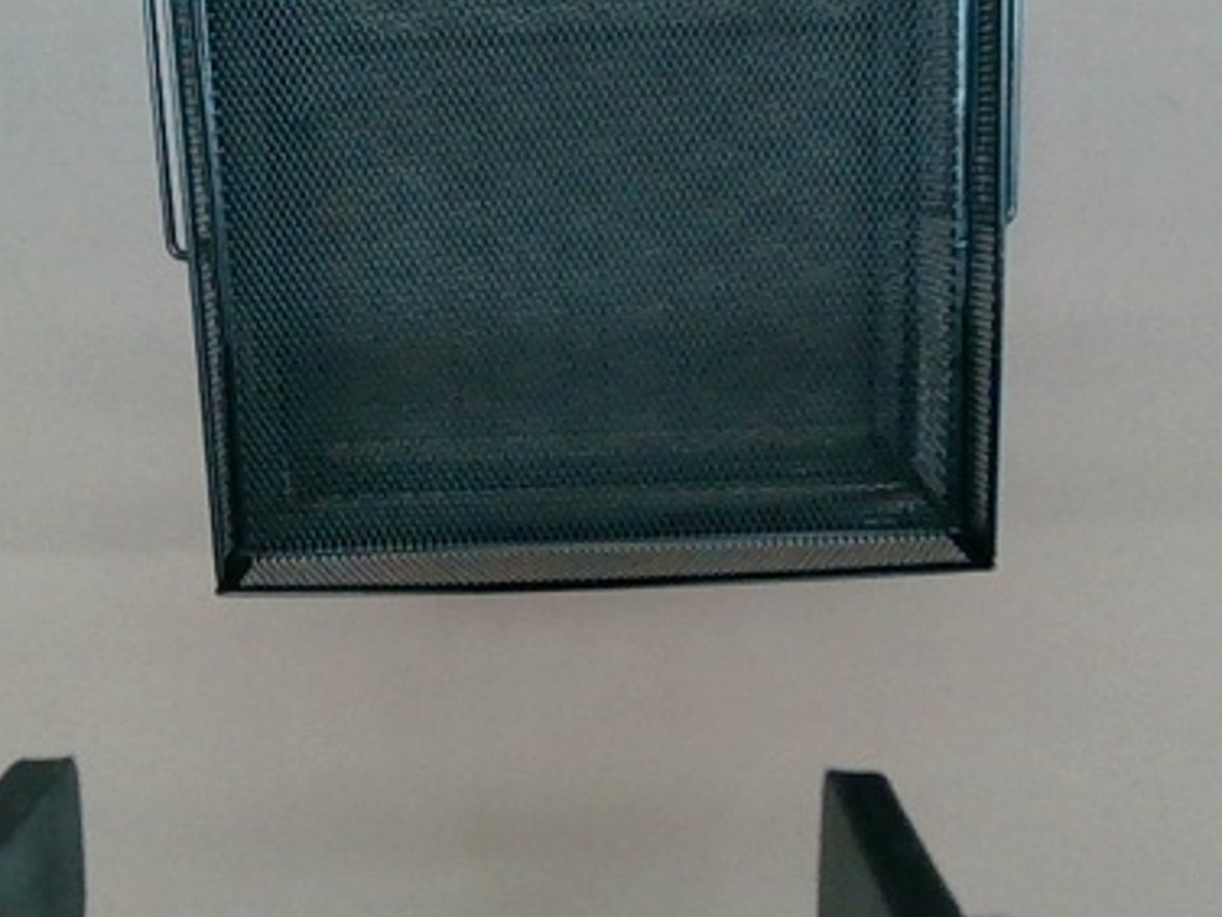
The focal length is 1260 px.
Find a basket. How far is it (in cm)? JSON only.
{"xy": [661, 284], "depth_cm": 52.9}
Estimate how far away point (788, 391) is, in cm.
53.7
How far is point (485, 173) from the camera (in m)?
0.50
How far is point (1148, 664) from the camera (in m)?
0.56
